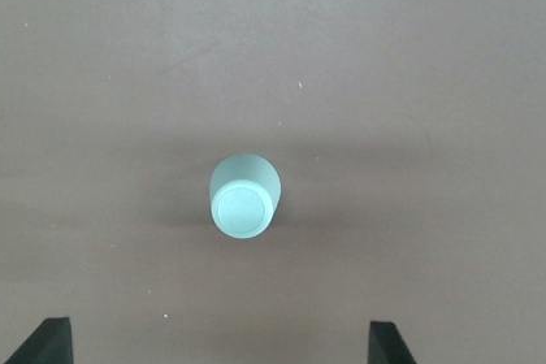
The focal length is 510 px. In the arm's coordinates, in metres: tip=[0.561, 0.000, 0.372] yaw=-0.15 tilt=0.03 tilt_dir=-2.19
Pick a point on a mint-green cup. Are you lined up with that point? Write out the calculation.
Mint-green cup: pixel (246, 187)
Going straight down, the gripper lands at: (251, 156)
Offset right in the picture ≈ -0.002 m
Offset up in the picture ≈ -0.018 m
Picture right, in the arm's axes = (cos(yaw), sin(yaw)) = (cos(-0.15), sin(-0.15)) = (0.989, -0.149)
Picture up, in the arm's axes = (-sin(yaw), cos(yaw)) = (0.149, 0.989)
Move = offset right × picture right + offset up × picture up = -0.002 × (0.989, -0.149) + (-0.018) × (0.149, 0.989) = (-0.005, -0.018) m
Goal = tip + move = (0.561, 0.000) + (-0.005, -0.018) = (0.556, -0.018) m
Length of the move = √((-0.005)² + (-0.018)²) = 0.019 m
Lined up (within 0.02 m)? 0.019 < 0.02, so yes
